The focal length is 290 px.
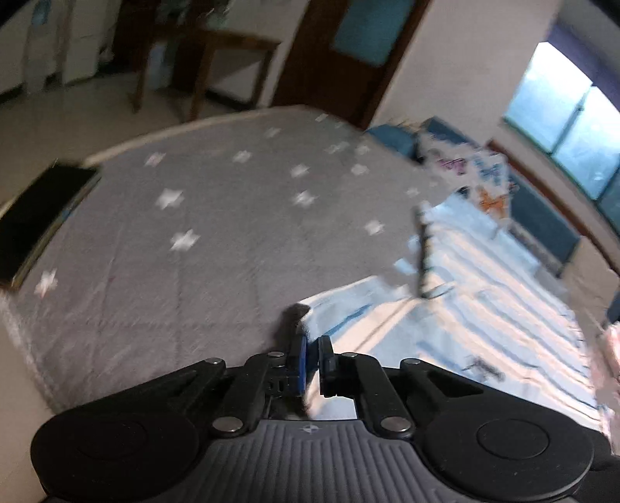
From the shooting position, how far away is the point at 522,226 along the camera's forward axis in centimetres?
154.9

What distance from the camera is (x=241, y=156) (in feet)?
1.139

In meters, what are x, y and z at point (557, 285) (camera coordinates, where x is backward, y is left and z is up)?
(-0.509, -0.588, -0.031)

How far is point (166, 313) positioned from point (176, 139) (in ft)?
0.895

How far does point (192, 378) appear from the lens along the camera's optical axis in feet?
0.273

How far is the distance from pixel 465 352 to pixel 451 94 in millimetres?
1973

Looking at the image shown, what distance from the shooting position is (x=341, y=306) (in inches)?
8.67

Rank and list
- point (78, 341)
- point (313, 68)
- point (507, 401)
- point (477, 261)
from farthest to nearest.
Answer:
point (313, 68) > point (477, 261) > point (78, 341) > point (507, 401)

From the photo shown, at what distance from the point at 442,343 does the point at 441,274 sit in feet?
0.315

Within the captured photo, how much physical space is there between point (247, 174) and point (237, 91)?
245.3cm

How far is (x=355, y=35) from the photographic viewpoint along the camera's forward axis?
1.743 meters

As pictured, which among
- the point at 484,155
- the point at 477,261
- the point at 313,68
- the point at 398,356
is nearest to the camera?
the point at 398,356

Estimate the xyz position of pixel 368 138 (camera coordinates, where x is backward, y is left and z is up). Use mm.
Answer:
(-607, -127, 309)

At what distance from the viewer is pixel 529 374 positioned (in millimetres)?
255

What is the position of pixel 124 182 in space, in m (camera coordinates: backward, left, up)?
(-0.239, 0.192, 0.092)

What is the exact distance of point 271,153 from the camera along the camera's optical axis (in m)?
0.379

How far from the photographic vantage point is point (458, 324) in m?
0.258

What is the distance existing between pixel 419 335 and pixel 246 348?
0.142 meters

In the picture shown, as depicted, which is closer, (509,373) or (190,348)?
(190,348)

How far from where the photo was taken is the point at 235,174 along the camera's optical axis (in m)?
0.312

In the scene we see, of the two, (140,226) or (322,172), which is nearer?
(140,226)

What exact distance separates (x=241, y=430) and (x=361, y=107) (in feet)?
7.693

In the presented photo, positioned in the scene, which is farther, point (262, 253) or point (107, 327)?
point (262, 253)
